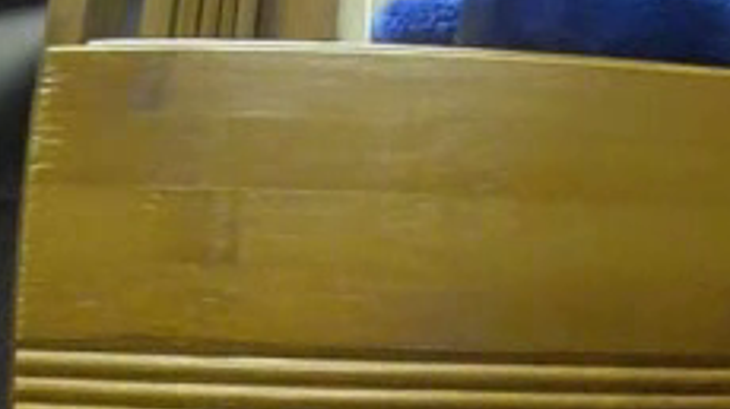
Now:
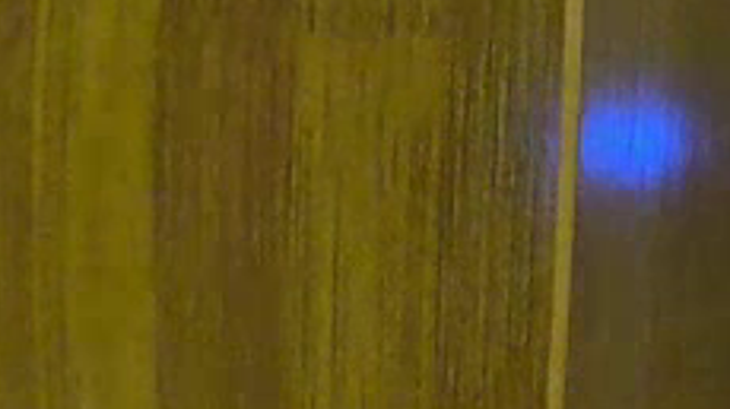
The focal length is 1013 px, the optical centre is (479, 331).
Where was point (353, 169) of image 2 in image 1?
out of view
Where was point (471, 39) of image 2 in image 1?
out of view
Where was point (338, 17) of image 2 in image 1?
out of view
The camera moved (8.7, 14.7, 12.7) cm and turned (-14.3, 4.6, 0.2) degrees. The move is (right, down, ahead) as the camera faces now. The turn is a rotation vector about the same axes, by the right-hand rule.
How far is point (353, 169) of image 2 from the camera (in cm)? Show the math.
Same point in image 1: out of view, so can't triangulate
Estimated depth: about 14.6 cm
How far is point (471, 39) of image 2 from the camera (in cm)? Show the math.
Same point in image 1: out of view, so can't triangulate
Estimated depth: about 14.2 cm
